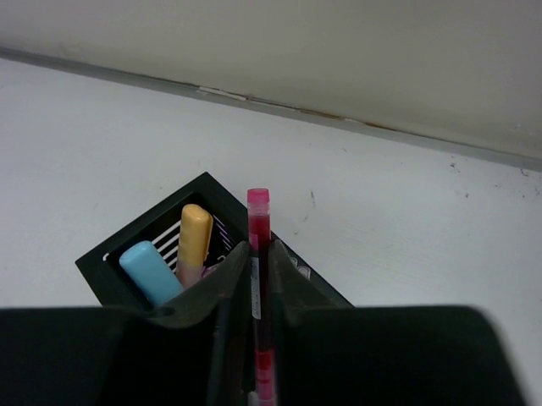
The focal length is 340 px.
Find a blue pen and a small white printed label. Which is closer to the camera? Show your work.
Blue pen: pixel (144, 264), depth ≈ 21.4 cm
Small white printed label: pixel (255, 262), depth ≈ 14.0 cm
Comparison: 14.0 < 21.4
Closer: small white printed label
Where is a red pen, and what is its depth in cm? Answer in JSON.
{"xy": [258, 196], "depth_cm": 14.0}
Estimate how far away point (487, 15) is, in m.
0.324
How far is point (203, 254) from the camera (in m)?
0.240
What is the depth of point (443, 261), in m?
0.333
